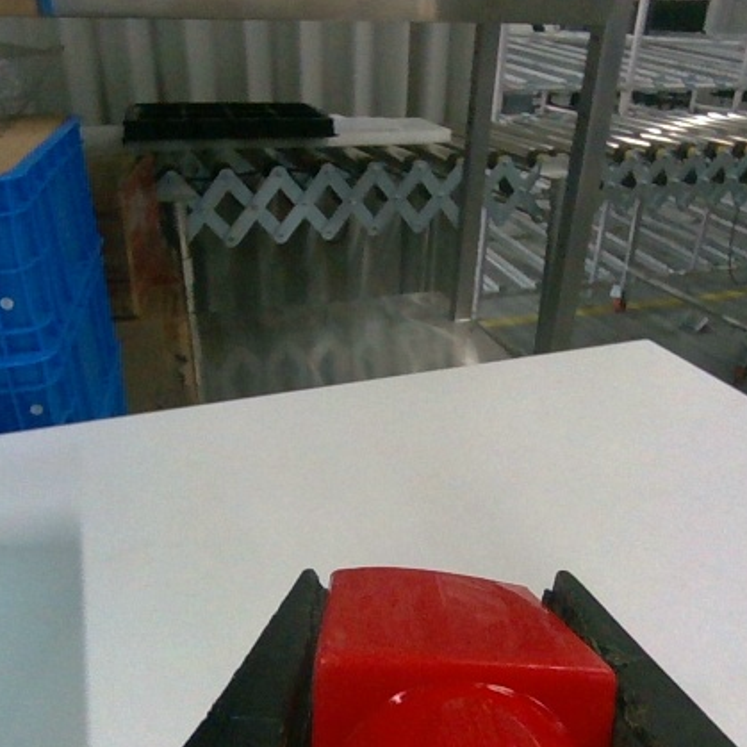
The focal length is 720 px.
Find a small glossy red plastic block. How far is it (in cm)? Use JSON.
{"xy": [466, 708], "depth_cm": 7.1}
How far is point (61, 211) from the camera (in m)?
0.754
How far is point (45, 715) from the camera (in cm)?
38.8
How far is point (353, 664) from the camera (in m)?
0.075
